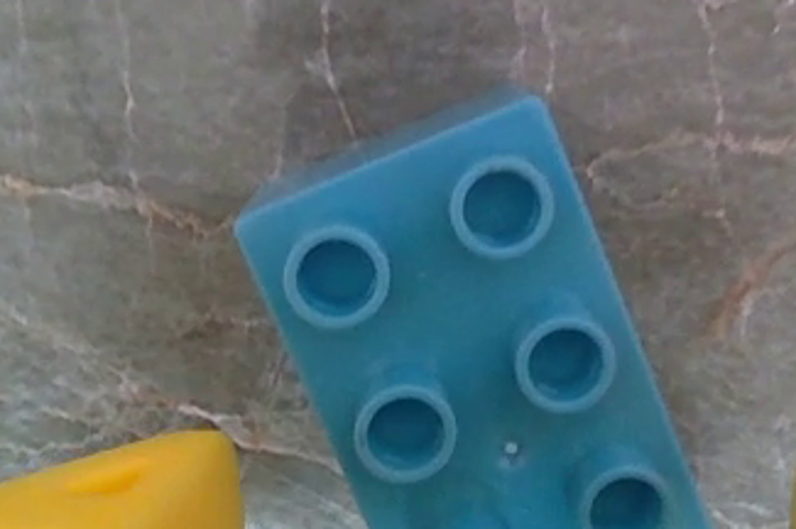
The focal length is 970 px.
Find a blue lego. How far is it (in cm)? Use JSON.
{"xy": [429, 268], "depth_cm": 9.0}
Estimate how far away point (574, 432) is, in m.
0.094
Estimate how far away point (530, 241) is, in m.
0.089
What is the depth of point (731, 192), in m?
0.114
